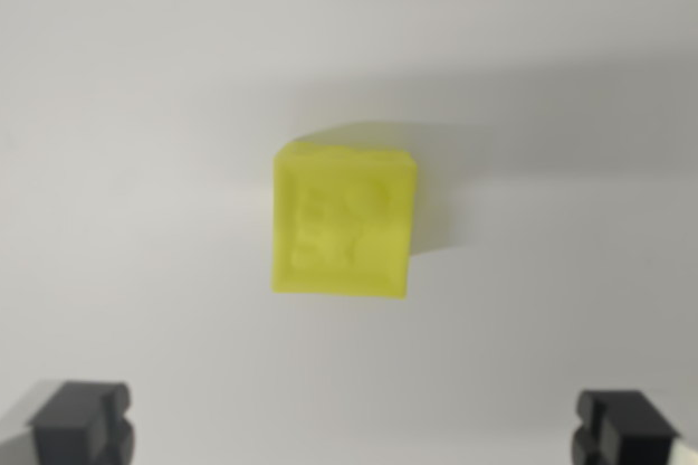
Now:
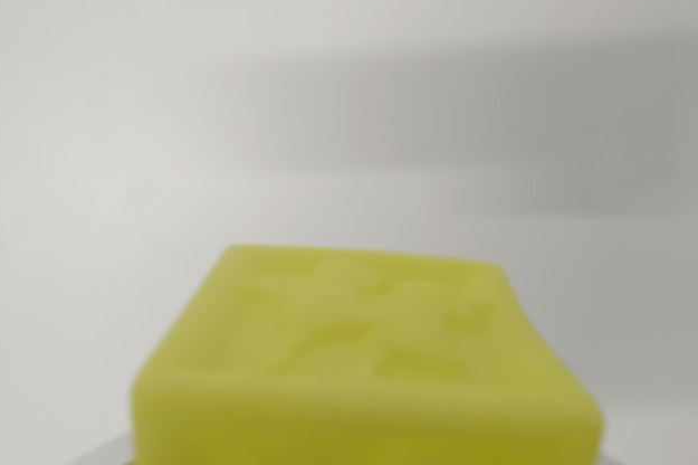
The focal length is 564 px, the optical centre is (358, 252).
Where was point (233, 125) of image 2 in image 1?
[216, 110]
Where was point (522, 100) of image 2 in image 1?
[500, 82]
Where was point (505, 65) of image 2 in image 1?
[483, 48]
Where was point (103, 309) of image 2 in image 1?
[87, 297]
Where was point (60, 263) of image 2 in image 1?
[45, 251]
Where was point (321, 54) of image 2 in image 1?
[301, 38]
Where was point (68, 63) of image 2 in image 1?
[52, 50]
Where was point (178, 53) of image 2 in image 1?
[160, 38]
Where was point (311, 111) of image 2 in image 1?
[292, 95]
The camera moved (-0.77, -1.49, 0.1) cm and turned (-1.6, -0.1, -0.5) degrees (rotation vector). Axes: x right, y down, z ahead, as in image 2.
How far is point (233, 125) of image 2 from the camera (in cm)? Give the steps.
Same point in image 1: (216, 110)
Lens distortion: small
Corrected for the turn = (216, 110) rotated by (1.6, 0.1, 0.5) degrees = (217, 92)
Parallax in y = 92 − 125 = -33 px
Pixels from centre = 92 − 252 = -160 px
Depth = (focal length × move down − pixels from centre × move ahead) / parallax = (564 × (-1.49) − (-160) × 0.1) / (-33) = (-840.36 − (-16)) / (-33) = -824.36 / (-33) = 25.0 cm
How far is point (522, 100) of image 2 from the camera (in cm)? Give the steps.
Same point in image 1: (500, 82)
Lens distortion: small
Corrected for the turn = (500, 82) rotated by (1.6, 0.1, 0.5) degrees = (504, 66)
Parallax in y = 66 − 100 = -34 px
Pixels from centre = 66 − 252 = -186 px
Depth = (focal length × move down − pixels from centre × move ahead) / parallax = (564 × (-1.49) − (-186) × 0.1) / (-34) = (-840.36 − (-18.6)) / (-34) = -821.76 / (-34) = 24.2 cm
